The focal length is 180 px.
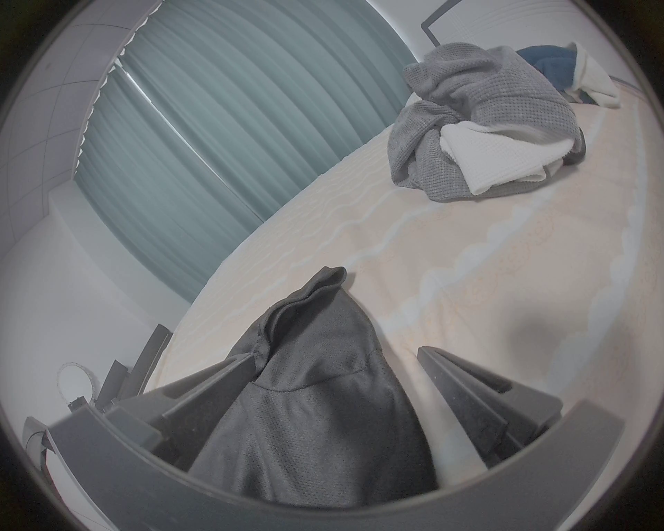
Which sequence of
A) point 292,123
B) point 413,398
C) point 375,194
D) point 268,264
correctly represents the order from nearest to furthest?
1. point 413,398
2. point 375,194
3. point 268,264
4. point 292,123

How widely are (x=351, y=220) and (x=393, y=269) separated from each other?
0.412 feet

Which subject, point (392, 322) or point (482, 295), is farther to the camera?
point (392, 322)

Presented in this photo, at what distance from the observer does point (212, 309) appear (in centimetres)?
43.7

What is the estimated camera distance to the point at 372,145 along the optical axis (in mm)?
604

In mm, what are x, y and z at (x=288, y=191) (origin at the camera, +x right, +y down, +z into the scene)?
(-329, -577, 1308)

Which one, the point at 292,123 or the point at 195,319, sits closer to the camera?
the point at 195,319

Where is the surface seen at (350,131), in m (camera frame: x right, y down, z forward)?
(0.132, -0.937, 1.076)

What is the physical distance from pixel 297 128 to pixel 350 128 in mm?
373

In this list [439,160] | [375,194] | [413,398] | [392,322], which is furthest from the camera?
[375,194]

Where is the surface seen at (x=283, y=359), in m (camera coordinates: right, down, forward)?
(-0.036, 0.069, 0.122)

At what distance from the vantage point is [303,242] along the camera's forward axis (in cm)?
29.8

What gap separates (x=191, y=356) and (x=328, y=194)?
1.630 feet

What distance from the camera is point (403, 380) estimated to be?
75 millimetres

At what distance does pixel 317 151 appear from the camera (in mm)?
1148

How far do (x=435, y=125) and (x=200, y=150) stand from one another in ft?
5.32

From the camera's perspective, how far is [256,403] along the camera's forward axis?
10.7cm

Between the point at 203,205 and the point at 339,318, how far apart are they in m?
1.74

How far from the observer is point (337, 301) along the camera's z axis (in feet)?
0.44

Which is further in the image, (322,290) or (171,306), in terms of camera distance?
(171,306)

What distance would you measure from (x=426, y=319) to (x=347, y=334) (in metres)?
0.05

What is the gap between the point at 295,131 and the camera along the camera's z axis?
1.05 meters

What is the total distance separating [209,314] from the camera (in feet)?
1.37
